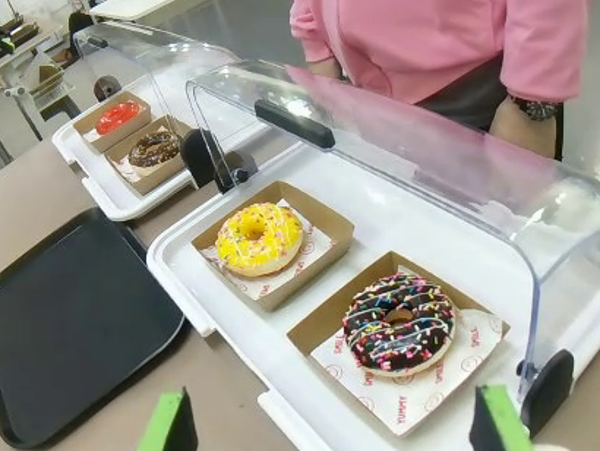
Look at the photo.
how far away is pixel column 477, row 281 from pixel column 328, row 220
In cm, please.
17.0 centimetres.
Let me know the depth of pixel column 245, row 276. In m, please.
0.538 metres.
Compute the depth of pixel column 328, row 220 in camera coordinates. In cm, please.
55.0 centimetres.
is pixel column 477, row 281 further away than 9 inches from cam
Yes.
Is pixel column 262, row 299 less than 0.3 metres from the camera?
No.
